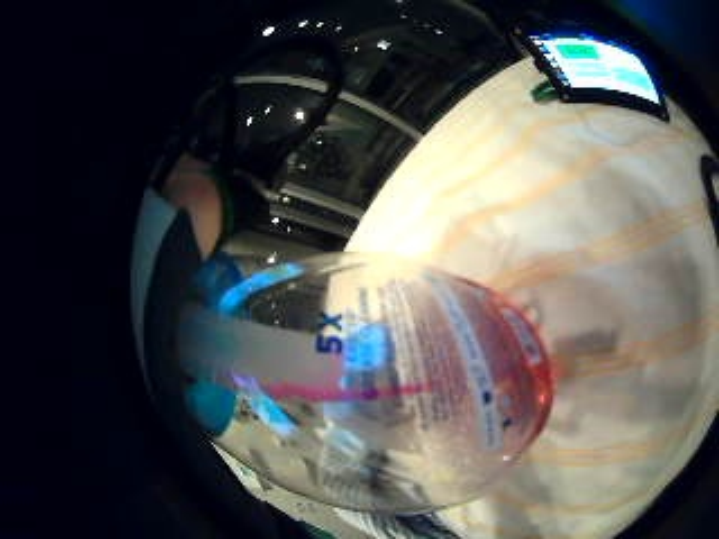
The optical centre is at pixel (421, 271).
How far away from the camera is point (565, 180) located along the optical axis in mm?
99

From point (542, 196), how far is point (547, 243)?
0.040 metres

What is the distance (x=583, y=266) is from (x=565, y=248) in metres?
0.018

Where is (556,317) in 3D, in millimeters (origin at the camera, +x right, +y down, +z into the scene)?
(84, 29, 93)

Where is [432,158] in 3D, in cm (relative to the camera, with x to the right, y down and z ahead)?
(1.9, -19.4, 27.6)

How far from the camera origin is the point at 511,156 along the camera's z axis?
145 millimetres

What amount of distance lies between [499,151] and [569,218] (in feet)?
0.372

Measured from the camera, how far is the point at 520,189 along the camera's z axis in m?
0.133

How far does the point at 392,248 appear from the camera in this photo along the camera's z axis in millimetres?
305

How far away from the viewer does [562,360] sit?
8.1cm

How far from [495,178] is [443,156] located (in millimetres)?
132

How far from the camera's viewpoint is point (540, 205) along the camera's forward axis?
116 mm

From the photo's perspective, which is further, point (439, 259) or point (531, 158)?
point (439, 259)

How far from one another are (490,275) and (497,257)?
0.62 inches

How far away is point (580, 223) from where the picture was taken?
88mm

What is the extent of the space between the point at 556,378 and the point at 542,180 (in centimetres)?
14.4

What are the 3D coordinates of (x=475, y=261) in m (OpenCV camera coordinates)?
(0.047, -0.009, 0.159)

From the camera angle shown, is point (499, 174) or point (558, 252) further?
point (499, 174)

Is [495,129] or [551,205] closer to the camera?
[551,205]

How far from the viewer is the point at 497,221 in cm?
14.7

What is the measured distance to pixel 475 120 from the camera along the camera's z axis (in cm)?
20.6
